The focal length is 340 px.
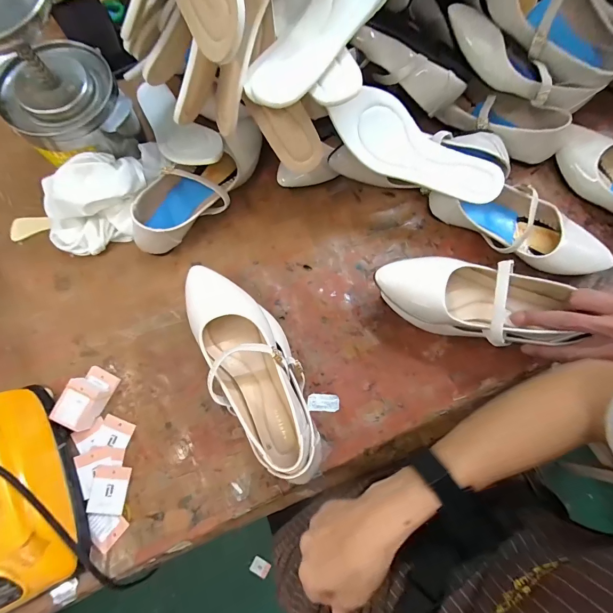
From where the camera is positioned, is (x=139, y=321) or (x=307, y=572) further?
(x=139, y=321)

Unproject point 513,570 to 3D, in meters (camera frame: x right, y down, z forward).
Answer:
(0.153, 0.195, 0.250)

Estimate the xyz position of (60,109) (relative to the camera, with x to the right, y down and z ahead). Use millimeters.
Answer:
(-297, -239, 408)

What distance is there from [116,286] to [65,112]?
217mm

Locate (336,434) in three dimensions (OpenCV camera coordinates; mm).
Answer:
(36, 155, 411)

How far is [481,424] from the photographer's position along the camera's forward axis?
301mm

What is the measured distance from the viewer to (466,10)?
44.0 centimetres

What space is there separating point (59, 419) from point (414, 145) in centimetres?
52.7

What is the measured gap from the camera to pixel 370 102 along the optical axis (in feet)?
1.276

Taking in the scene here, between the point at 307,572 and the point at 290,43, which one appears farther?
the point at 290,43

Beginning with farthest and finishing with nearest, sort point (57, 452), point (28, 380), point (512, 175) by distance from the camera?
1. point (512, 175)
2. point (28, 380)
3. point (57, 452)

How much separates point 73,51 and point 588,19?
63.9 cm

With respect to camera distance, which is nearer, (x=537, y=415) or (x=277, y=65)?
(x=537, y=415)

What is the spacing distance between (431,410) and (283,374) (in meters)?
0.199

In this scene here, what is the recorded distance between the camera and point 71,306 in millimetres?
452

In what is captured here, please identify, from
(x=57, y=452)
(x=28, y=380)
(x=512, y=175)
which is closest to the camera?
(x=57, y=452)

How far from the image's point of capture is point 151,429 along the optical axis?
0.414 metres

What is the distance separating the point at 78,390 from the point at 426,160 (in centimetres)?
49.9

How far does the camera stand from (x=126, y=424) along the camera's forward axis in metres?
0.415

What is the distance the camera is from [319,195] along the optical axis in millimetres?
489

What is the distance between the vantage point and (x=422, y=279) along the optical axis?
0.378 metres

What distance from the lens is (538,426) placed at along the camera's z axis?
0.917 feet

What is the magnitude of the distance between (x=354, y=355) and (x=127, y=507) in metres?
0.320
